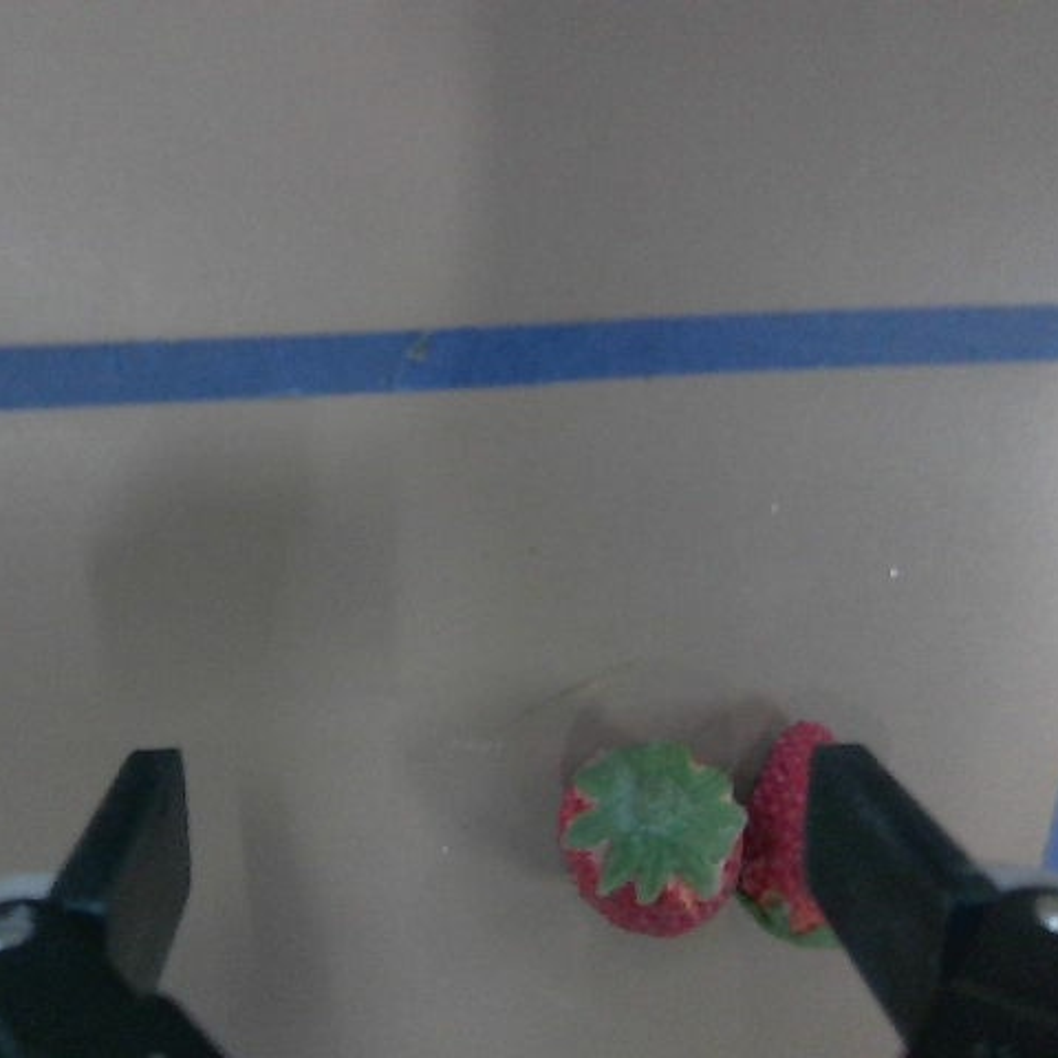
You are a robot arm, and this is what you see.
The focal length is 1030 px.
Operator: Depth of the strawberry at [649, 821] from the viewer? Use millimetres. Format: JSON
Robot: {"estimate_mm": 167}
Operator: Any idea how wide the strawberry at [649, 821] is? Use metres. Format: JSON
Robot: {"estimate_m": 0.029}
